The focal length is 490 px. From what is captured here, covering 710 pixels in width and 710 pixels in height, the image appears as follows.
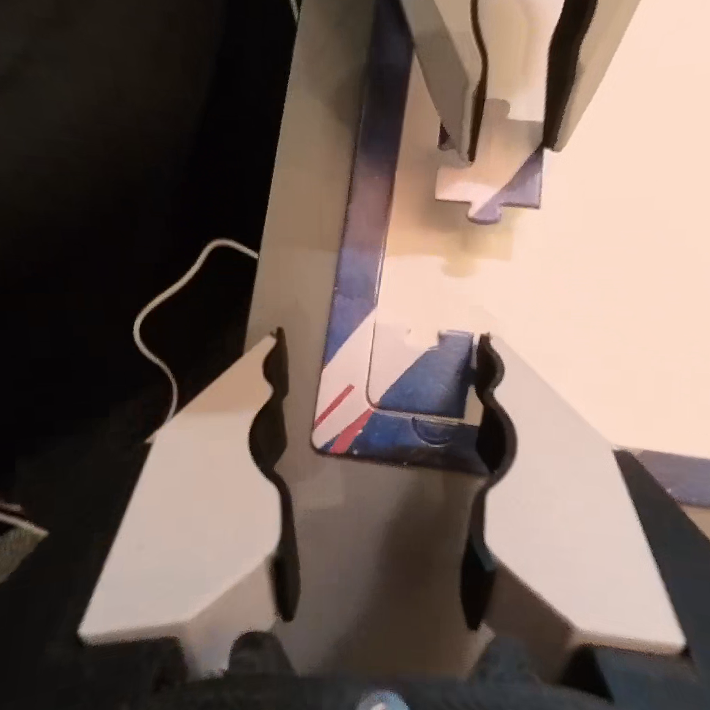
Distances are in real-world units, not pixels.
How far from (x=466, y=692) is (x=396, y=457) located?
0.334ft

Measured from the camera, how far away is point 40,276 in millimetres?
159

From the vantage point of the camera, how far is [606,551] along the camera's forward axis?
0.07 m

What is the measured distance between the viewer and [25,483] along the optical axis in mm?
232

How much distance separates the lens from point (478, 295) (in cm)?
15.6

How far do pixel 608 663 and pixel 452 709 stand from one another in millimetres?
21

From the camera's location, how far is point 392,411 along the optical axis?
6.04 inches

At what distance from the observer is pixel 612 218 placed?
0.16m

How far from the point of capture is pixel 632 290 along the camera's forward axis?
0.15 metres

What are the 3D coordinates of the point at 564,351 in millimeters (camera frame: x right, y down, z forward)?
(67, 0, 151)

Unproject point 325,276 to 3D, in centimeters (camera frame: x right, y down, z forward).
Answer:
(-0.8, -2.4, 16.1)

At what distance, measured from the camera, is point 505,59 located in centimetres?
16.5

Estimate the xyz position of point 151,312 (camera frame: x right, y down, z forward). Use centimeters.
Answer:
(-7.7, -1.5, 19.7)

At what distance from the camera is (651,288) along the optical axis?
0.15m
